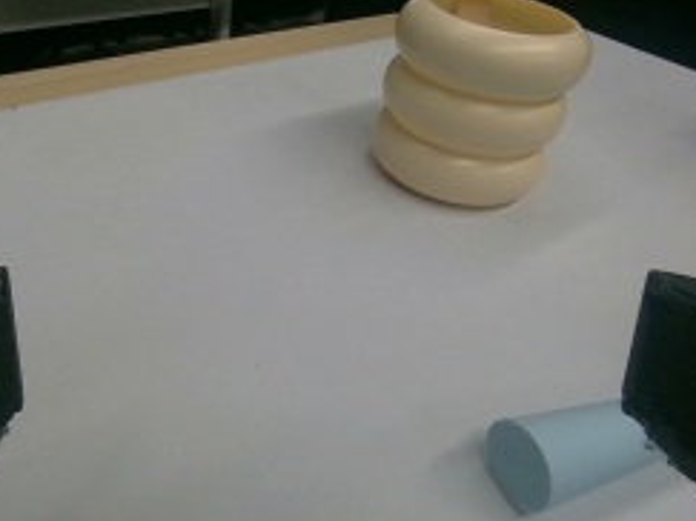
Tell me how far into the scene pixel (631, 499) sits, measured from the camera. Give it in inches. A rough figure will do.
9 in
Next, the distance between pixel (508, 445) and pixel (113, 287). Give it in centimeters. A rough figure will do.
17 cm
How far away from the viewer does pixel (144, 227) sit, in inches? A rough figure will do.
12 in
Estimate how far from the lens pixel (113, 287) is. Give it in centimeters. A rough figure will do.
26 cm
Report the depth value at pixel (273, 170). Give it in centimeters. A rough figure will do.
37 cm
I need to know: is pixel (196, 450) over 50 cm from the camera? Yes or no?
No
